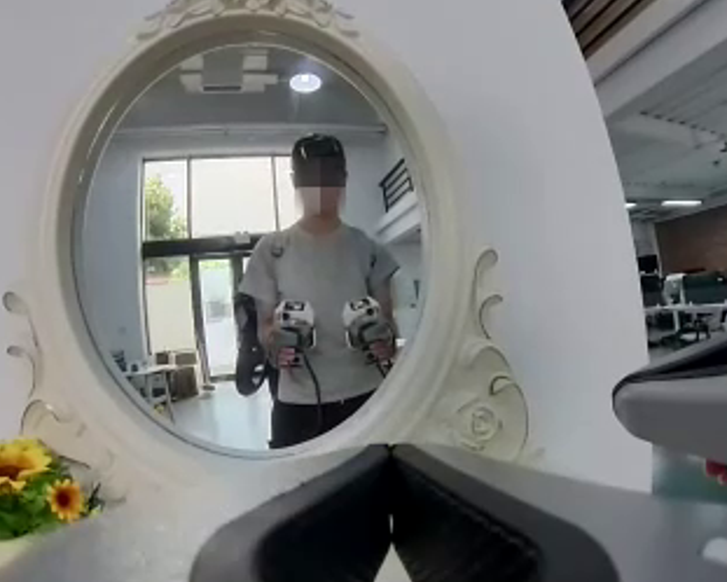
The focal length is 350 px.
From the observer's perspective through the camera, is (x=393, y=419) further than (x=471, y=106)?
No

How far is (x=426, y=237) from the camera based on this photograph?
45.4cm

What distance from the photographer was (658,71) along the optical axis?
1798 mm

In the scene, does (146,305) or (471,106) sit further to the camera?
(471,106)

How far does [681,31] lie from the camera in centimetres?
149.1

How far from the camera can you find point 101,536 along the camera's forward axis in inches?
12.70

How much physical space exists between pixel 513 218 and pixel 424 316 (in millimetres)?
212

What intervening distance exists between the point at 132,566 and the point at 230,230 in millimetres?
419

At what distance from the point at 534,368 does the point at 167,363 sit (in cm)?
49.2

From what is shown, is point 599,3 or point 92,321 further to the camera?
point 599,3

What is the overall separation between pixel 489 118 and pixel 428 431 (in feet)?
1.54

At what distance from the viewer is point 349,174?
0.46 meters

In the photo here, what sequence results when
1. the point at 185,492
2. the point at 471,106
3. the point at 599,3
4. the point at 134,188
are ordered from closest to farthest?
the point at 185,492 < the point at 134,188 < the point at 471,106 < the point at 599,3

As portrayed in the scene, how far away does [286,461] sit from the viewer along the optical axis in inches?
15.31

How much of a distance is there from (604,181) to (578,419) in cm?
44.4

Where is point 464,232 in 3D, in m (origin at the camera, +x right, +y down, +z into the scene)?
(0.130, -0.076, 0.441)

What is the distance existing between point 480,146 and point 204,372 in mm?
490

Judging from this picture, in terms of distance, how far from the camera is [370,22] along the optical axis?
0.44 metres

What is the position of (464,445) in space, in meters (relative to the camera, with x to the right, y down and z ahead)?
(0.125, 0.197, 0.416)

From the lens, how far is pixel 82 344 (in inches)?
13.44

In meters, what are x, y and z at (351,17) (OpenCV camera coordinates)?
(-0.022, -0.391, 0.427)

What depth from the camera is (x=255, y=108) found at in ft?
1.44

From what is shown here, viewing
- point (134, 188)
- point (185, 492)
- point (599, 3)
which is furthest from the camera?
point (599, 3)
